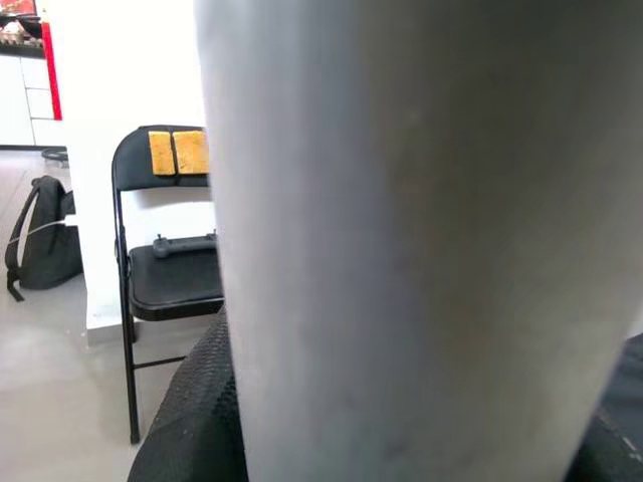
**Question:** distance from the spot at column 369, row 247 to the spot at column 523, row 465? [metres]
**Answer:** 0.045 metres

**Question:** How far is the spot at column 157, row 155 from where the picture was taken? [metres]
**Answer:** 0.999 metres

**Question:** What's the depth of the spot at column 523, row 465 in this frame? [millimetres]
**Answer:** 63 millimetres

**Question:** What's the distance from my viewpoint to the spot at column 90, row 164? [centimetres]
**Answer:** 101.8 centimetres

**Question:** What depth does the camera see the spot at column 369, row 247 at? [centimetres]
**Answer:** 4.9 centimetres

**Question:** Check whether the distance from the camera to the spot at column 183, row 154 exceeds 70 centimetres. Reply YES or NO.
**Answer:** YES

